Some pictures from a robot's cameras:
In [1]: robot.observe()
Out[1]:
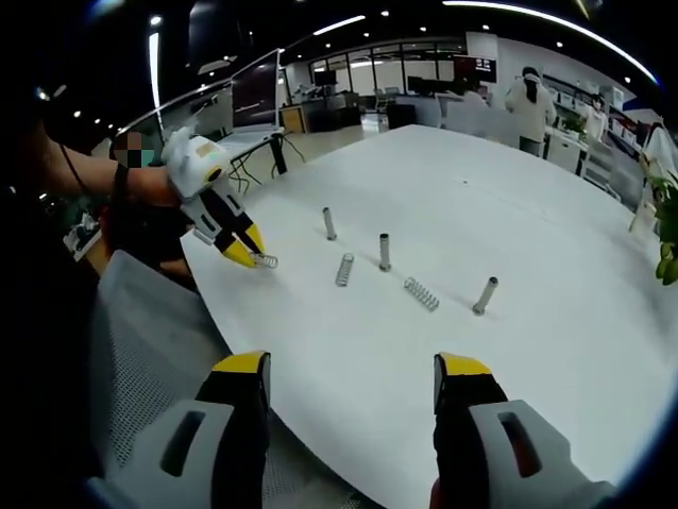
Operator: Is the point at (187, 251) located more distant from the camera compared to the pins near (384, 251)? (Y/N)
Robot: Y
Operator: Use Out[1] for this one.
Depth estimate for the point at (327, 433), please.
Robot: 16.7 cm
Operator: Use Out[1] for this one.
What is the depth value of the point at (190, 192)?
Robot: 21.0 cm
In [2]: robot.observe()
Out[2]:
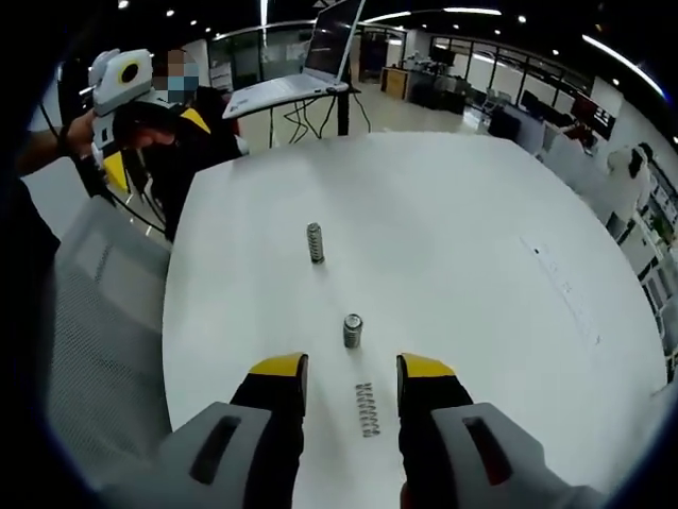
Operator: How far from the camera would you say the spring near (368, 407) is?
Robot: 16.9 cm
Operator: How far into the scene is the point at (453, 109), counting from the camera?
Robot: 355.7 cm
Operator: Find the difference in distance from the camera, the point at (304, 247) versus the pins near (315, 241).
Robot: 4.8 cm
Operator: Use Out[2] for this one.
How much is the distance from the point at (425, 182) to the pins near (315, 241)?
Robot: 27.5 cm
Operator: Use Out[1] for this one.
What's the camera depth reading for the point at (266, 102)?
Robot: 49.8 cm
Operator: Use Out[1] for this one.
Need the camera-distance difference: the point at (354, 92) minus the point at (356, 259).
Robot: 391.8 cm
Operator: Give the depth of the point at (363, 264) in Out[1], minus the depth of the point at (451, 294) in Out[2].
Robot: 8.5 cm
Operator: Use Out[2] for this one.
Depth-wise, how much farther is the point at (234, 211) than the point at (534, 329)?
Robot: 14.9 cm
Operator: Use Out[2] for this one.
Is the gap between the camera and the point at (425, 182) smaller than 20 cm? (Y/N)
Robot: N
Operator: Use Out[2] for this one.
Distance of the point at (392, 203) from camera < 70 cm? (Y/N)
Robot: Y
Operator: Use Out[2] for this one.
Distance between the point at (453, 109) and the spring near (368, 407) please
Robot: 520.8 cm
